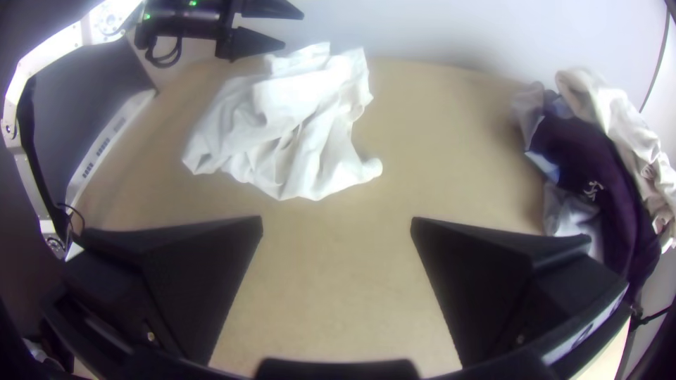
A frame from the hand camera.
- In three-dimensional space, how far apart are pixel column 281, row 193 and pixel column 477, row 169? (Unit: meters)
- Somewhere around 0.239 m.
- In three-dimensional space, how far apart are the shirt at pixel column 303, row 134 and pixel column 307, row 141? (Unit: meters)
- Somewhere around 0.010 m.
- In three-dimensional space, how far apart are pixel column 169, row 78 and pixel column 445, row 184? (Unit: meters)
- Somewhere around 1.508 m.
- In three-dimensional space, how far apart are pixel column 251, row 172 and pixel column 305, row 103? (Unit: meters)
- Somewhere around 0.112 m.
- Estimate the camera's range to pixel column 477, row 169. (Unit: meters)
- 0.267 m.
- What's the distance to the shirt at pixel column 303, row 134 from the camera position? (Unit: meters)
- That's 0.274 m.
